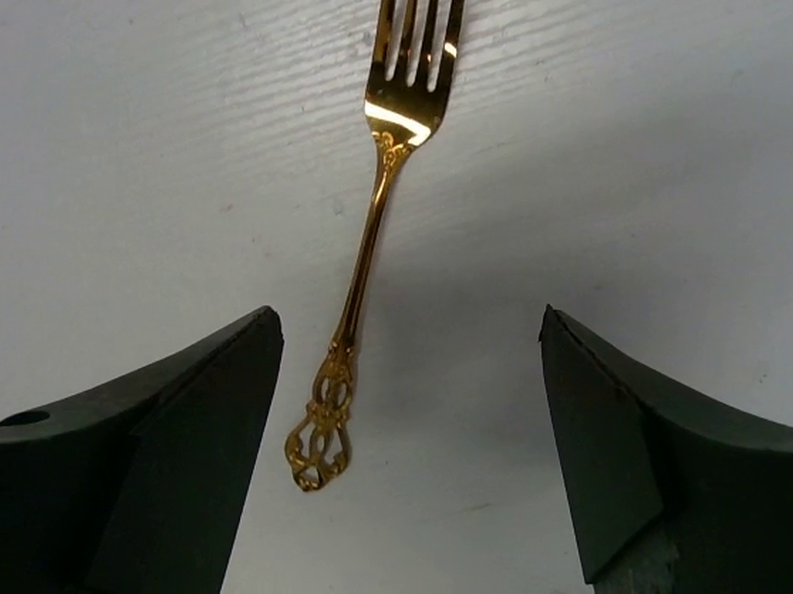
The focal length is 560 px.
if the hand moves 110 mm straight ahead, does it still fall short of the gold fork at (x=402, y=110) Nope
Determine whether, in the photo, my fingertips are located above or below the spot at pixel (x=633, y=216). Below
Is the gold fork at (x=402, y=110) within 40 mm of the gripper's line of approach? Yep
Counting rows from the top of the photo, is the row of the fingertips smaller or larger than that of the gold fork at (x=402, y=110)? Larger
